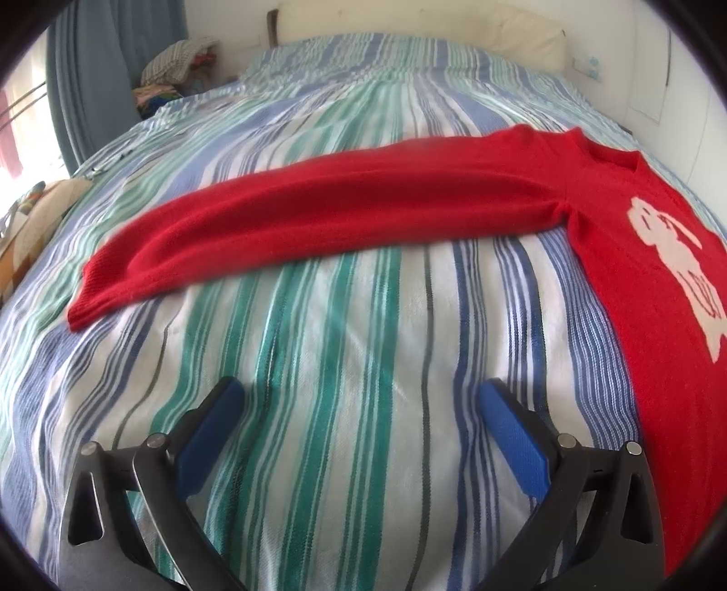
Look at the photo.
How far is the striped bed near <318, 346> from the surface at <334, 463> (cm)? 3.9
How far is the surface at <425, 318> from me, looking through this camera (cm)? 9.9
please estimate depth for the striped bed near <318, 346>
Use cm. 9.3
